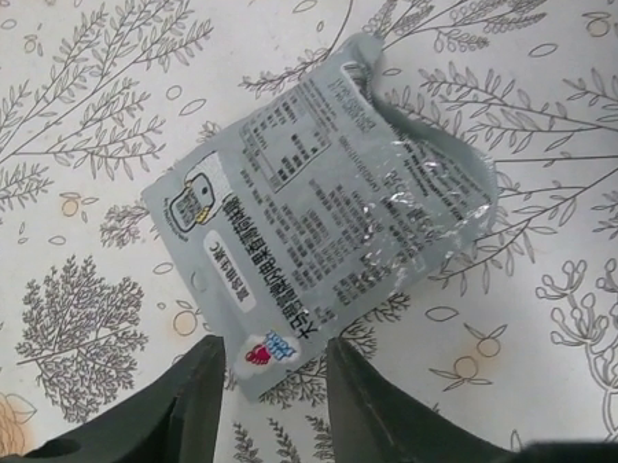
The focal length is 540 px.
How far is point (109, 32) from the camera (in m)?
0.22
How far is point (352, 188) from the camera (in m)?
0.16
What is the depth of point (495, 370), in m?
0.16
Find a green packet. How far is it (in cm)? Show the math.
Position in the image: (327, 201)
Edges: (195, 297), (429, 128)
Size in the image = √((429 − 195)² + (297 − 128)²) = 289 px
Real size ≈ 9.6 cm
Depth = focal length × real size / size in the image = 540 × 9.6 / 289 = 17.9 cm
